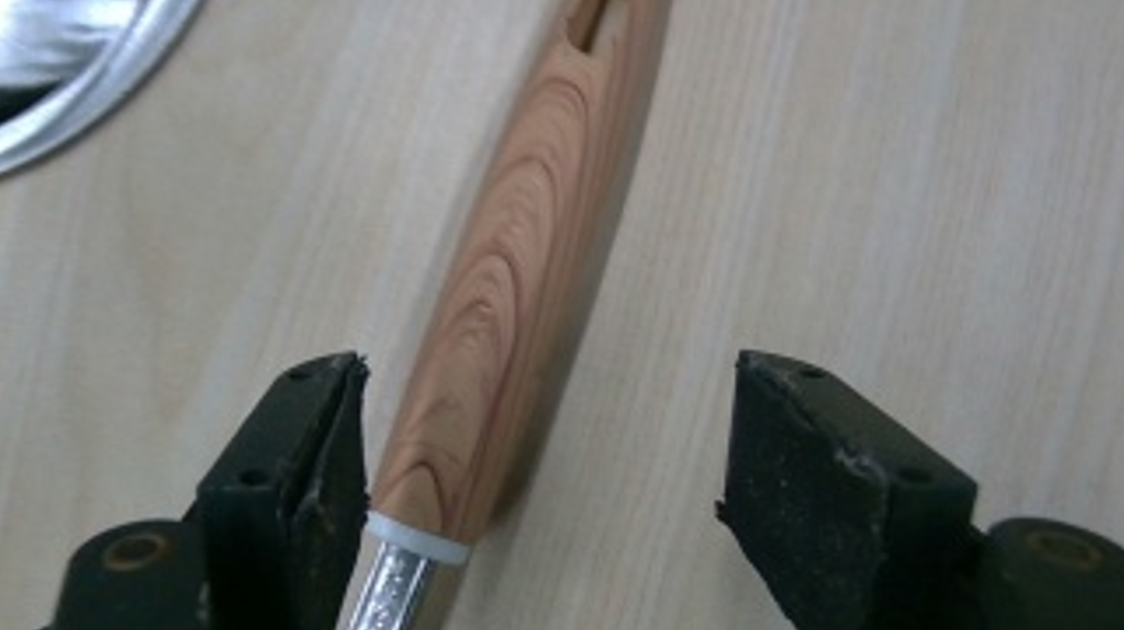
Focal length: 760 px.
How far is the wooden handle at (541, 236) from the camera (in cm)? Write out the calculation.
Physical size ≈ 2.4 cm
Opposite edges: (475, 211), (589, 255)
Size in pixels = √((589 - 475)² + (255 - 211)²) = 122 px
Depth = focal length · physical size / size in pixels = 760 · 2.4 / 122 = 15.0 cm
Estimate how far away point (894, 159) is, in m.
0.147
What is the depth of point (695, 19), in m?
0.153
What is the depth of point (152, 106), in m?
0.167
